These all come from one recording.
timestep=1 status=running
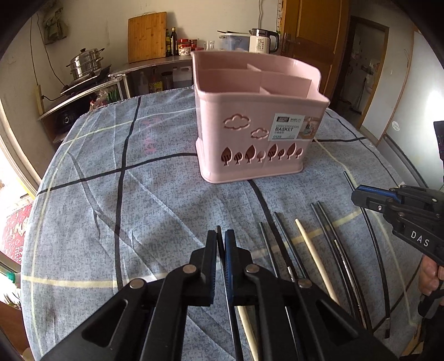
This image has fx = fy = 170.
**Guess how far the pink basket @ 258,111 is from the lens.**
approximately 0.143 m

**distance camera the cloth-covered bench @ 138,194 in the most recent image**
approximately 0.188 m

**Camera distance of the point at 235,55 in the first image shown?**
approximately 0.166 m

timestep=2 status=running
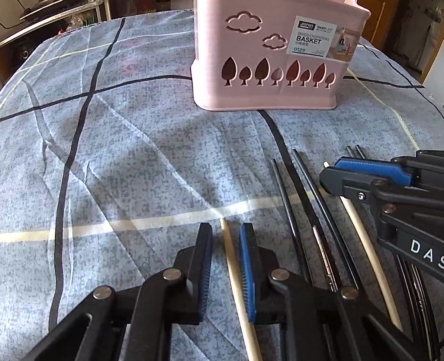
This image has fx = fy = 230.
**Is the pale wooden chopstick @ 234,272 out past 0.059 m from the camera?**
yep

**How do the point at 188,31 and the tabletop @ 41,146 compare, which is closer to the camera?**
the tabletop @ 41,146

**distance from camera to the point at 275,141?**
approximately 0.171 m

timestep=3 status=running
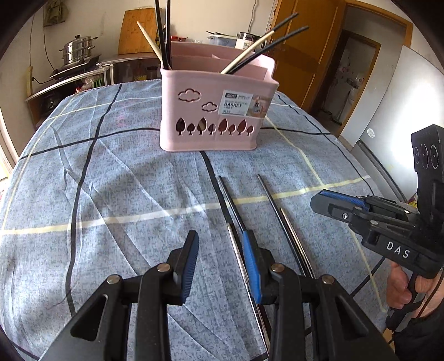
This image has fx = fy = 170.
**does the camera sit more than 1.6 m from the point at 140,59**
nope

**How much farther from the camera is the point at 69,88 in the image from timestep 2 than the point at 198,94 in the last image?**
0.035 m

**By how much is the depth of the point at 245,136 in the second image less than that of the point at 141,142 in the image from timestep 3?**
0.047 m

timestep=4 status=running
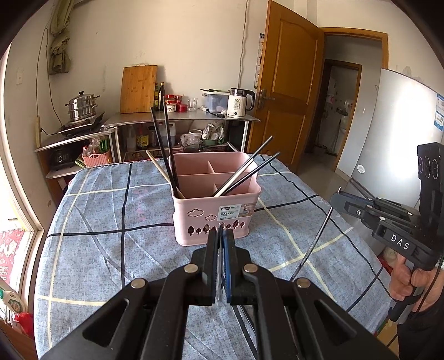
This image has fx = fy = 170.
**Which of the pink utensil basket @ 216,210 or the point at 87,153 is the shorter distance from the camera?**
the pink utensil basket @ 216,210

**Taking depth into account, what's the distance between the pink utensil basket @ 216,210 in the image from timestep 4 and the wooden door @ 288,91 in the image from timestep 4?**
approximately 1.591 m

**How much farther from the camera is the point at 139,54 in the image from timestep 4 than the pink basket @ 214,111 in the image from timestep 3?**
0.816 m

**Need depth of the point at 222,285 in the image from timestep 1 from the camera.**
approximately 0.132 m

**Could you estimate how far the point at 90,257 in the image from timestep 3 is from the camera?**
approximately 0.113 m

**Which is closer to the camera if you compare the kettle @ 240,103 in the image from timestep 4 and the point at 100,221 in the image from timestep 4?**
the point at 100,221 in the image from timestep 4

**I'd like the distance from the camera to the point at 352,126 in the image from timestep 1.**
approximately 0.340 m

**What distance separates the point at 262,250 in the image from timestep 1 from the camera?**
approximately 0.154 m

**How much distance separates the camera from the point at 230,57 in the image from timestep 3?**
approximately 0.207 m

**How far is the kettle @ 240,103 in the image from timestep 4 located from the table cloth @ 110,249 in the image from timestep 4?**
approximately 1.254 m

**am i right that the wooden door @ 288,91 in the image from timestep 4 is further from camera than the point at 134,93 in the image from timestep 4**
yep

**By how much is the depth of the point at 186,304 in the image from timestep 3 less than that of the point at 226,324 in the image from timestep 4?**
0.078 m

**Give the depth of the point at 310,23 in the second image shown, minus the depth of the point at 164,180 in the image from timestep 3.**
-0.049 m

